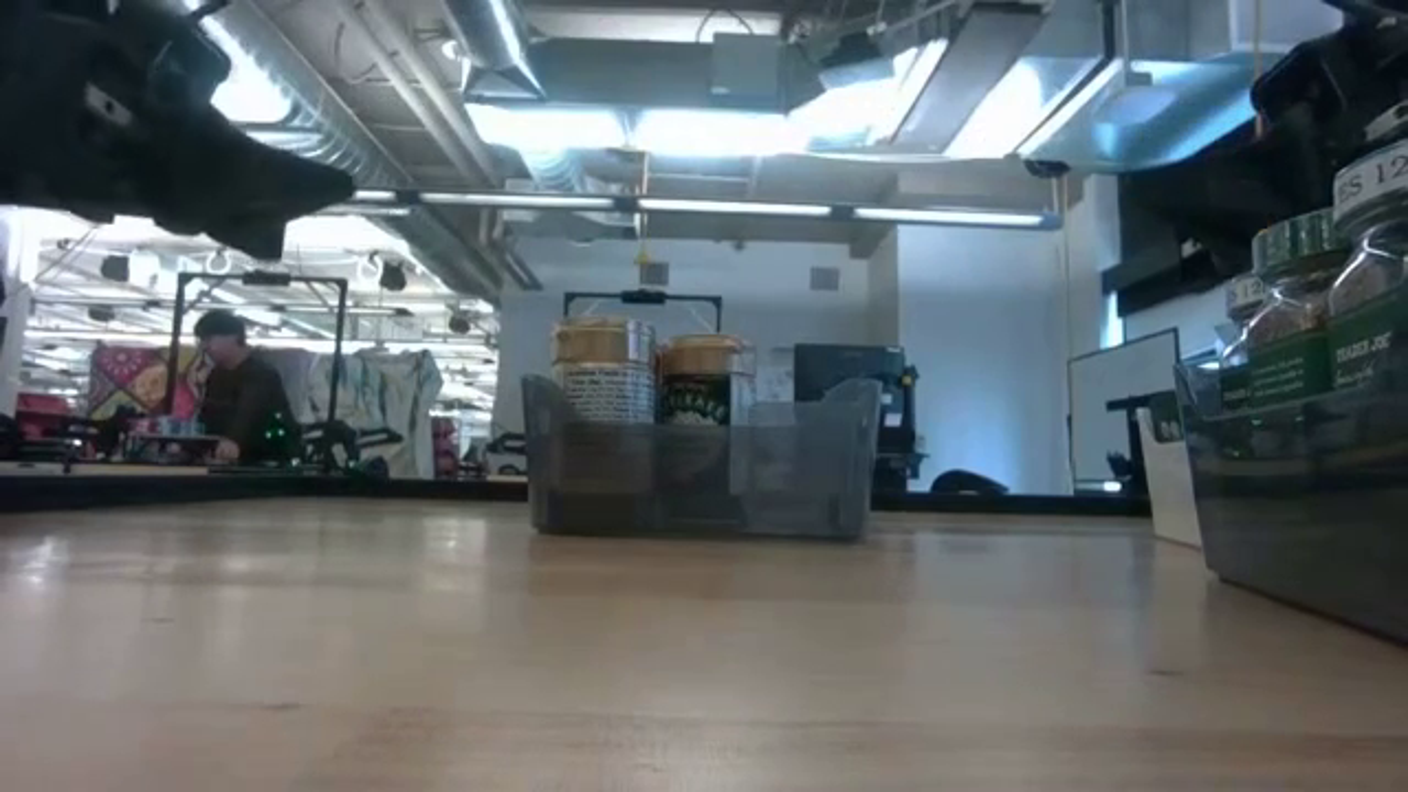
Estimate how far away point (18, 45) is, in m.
0.367
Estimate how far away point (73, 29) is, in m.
0.298
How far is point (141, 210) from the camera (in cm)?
37.5
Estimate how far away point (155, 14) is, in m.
0.368
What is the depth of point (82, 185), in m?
0.364
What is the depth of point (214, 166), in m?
0.374
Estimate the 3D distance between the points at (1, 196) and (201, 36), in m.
0.132
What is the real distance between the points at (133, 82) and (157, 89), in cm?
2.1
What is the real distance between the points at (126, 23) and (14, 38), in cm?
5.8
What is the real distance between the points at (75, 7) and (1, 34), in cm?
4.4
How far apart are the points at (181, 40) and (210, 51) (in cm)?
2.2
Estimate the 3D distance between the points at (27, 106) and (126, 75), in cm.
8.6
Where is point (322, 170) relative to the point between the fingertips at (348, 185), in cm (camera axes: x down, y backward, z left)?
-0.6, 0.9, 1.0
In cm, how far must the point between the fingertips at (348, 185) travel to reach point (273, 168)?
3.6
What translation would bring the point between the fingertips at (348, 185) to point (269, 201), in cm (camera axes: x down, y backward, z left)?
1.3, 1.8, 3.3
